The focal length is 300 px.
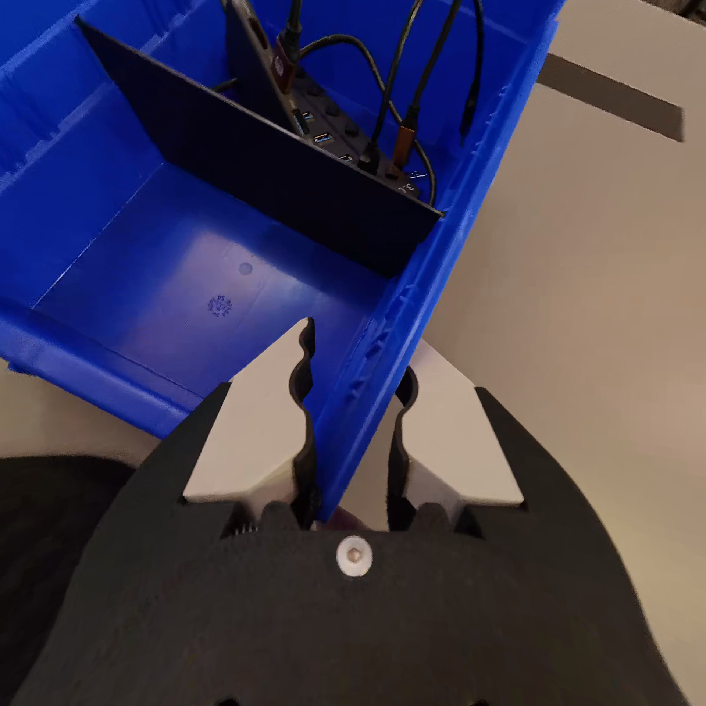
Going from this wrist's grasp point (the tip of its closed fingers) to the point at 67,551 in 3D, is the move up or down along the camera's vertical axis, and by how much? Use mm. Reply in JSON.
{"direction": "down", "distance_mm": 109}

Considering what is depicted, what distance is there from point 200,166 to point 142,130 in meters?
0.038

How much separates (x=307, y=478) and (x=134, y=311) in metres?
0.172

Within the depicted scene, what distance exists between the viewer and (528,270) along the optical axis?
23.4cm

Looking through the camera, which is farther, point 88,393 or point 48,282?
point 48,282

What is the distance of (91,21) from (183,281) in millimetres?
125

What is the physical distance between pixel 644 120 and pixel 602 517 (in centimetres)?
37.1

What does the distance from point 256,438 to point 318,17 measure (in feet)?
0.910

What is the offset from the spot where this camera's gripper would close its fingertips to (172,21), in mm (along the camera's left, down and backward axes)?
(106, -180, -21)

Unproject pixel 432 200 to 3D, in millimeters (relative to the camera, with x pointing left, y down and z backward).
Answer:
(-51, -98, -191)

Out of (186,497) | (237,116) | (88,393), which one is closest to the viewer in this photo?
(186,497)

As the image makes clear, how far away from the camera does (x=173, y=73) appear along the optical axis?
5.34 inches

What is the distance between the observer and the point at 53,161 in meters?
0.154

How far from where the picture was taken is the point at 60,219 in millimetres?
168

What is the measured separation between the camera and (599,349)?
22.5cm

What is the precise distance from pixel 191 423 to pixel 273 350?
0.039 m

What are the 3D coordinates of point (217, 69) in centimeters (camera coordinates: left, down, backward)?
(9.4, -19.8, -20.7)

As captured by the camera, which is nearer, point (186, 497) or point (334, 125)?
point (186, 497)

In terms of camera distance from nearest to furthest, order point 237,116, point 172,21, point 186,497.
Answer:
point 186,497 < point 237,116 < point 172,21

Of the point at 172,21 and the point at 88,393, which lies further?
the point at 172,21

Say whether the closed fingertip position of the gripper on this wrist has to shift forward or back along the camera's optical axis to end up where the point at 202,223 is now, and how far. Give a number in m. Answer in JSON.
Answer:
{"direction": "forward", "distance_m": 0.048}

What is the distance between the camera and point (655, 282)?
9.73 inches

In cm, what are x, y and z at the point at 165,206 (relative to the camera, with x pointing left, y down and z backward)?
(12.7, -9.9, -20.0)

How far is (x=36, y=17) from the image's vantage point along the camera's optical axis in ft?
0.425

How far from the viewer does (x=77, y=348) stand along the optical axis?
0.440ft

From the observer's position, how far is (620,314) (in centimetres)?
23.5

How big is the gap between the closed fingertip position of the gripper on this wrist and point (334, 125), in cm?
13.5
